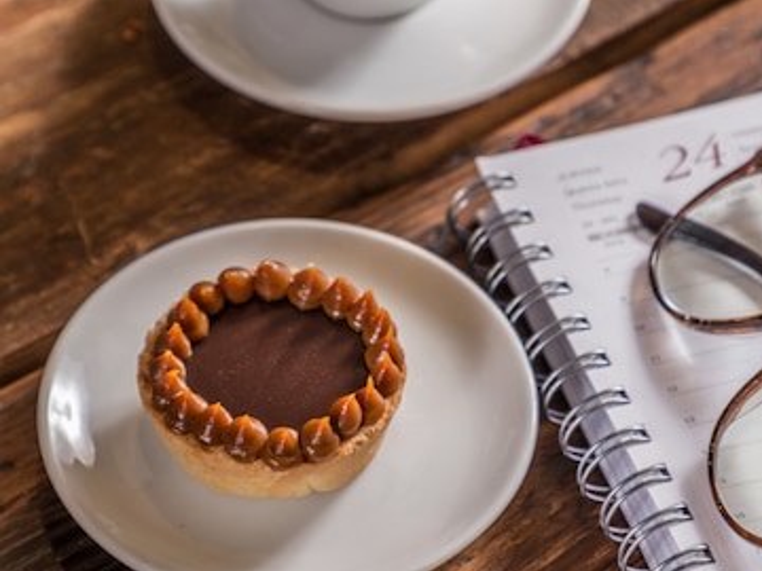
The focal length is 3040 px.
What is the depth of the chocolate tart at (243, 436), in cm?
80.5
